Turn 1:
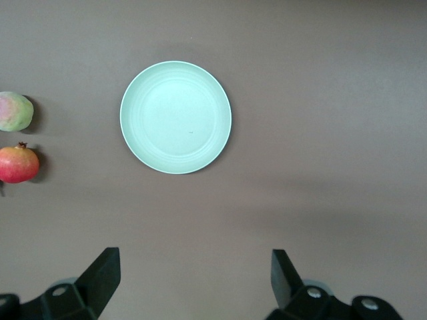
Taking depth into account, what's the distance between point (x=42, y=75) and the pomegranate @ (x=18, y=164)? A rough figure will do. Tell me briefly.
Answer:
Estimated: 190mm.
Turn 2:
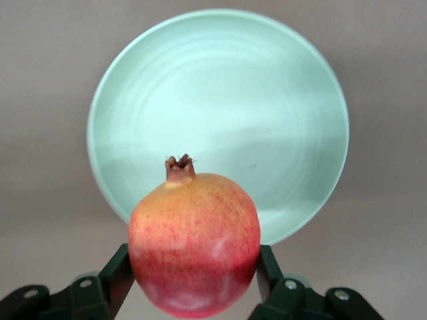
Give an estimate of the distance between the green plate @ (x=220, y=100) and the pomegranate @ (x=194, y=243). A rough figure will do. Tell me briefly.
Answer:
Roughly 152mm in a straight line.
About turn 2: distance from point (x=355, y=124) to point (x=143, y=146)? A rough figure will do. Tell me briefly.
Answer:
207mm or so.
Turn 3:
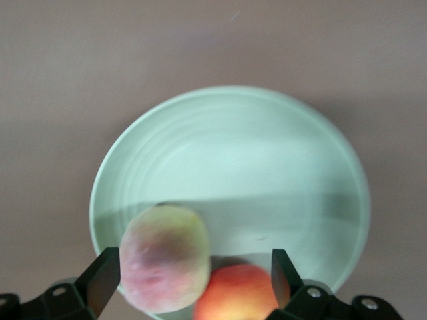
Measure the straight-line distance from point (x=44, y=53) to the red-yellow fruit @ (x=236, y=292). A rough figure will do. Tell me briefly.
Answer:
I get 243mm.
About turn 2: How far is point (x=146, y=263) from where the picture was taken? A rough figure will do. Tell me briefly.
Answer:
It's roughly 120mm from the lens.
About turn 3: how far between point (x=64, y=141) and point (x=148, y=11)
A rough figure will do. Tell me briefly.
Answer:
Straight line: 129mm.
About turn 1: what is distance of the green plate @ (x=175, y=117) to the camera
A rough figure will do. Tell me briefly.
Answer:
544mm, roughly.
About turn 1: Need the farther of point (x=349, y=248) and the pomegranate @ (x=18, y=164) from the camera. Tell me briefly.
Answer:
Point (x=349, y=248).
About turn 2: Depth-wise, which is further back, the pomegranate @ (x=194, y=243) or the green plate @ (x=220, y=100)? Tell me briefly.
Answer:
That would be the green plate.
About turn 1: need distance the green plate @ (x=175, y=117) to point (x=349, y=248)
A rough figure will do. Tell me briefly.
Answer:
Around 497mm, point to point.
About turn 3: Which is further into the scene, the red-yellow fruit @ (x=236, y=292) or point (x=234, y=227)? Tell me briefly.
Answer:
The more distant is point (x=234, y=227).
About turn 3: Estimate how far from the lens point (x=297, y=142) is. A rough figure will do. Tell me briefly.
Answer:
It's 217mm away.
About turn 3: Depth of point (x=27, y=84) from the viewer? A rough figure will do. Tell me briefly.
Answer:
Roughly 211mm from the viewpoint.
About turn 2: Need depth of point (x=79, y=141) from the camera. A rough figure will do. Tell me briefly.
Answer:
The camera is 252mm from point (x=79, y=141).
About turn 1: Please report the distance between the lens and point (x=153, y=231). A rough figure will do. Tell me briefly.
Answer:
It's roughly 597mm from the lens.
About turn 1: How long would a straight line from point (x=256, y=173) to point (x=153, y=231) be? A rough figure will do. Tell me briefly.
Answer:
My estimate is 270mm.
